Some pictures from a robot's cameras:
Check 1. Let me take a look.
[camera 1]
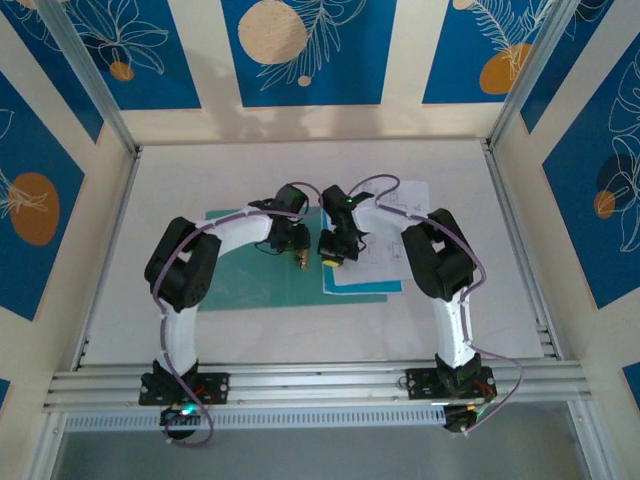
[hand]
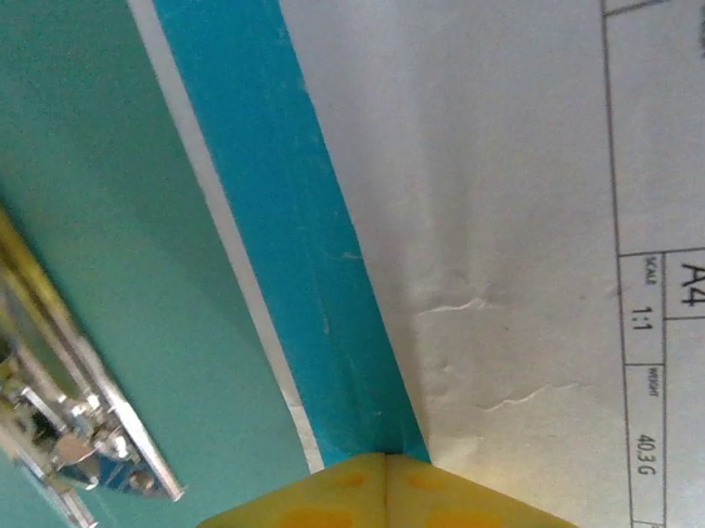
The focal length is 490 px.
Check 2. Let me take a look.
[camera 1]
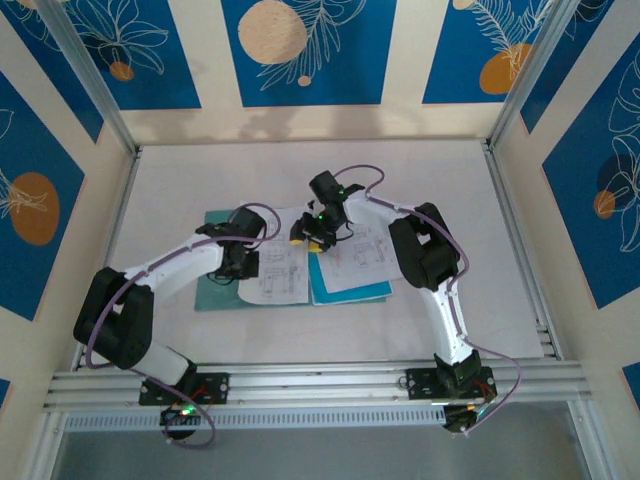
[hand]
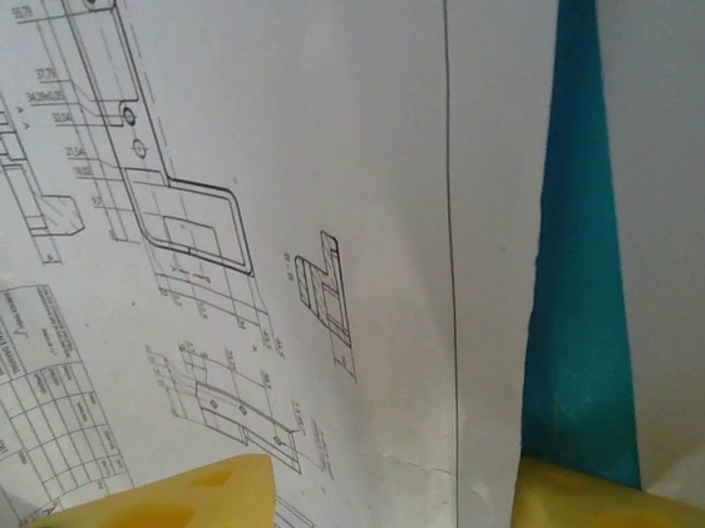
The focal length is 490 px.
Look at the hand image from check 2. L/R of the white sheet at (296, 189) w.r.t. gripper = left
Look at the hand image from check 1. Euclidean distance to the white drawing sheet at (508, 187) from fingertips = 6 cm
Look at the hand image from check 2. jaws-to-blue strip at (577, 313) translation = 3 cm right, then 4 cm up, then 1 cm back
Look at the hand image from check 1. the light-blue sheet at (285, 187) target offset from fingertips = 1 cm left, then 6 cm up, then 0 cm back
